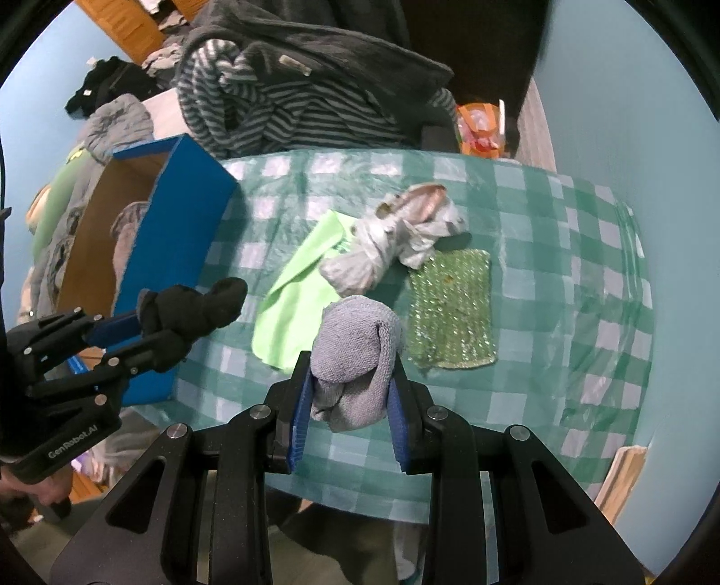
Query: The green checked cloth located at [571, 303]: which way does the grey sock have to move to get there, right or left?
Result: right
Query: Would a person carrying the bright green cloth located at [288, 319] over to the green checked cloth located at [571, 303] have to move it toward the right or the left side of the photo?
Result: right
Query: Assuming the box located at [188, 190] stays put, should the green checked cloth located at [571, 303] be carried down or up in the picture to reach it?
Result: up
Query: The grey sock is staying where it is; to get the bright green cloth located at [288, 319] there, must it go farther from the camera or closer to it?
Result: closer
